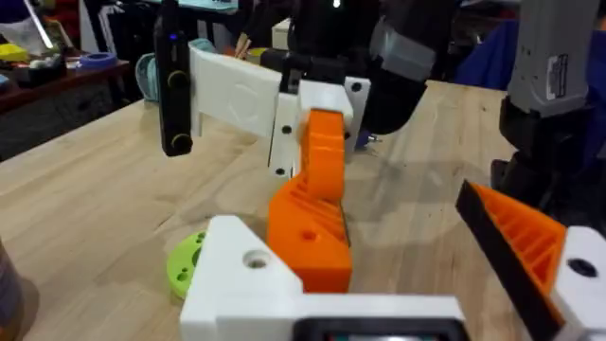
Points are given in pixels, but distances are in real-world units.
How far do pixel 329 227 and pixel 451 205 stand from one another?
39.9 centimetres

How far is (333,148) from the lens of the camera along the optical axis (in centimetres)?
15.6

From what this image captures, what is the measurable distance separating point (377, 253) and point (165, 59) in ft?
0.940

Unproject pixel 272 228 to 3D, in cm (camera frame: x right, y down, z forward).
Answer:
(-0.9, 1.7, 10.6)

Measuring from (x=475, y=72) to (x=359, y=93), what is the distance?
1109mm

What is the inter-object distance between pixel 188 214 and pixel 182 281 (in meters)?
0.119

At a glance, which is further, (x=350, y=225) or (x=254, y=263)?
(x=350, y=225)

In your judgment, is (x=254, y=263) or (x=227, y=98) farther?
(x=227, y=98)

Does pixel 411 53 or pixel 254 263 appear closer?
pixel 254 263

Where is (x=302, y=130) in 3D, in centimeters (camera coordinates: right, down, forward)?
(0.1, -2.4, 19.1)

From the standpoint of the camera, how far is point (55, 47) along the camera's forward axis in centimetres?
107.5

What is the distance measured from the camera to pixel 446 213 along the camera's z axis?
1.458ft

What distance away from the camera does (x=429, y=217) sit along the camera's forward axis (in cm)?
43.8

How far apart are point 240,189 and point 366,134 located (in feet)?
0.769

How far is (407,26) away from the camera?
0.931 ft

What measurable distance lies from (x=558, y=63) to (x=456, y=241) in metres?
0.209

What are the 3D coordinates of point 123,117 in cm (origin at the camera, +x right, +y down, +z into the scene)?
(-33.7, -10.7, 65.7)

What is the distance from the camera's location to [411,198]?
1.542ft

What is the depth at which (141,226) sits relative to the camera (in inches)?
16.13

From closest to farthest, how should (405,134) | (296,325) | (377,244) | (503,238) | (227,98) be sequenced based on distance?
(296,325)
(503,238)
(227,98)
(377,244)
(405,134)

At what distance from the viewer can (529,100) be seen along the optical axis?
1.176ft

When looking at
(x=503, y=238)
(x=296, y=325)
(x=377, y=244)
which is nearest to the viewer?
(x=296, y=325)

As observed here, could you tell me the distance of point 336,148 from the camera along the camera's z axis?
156 millimetres
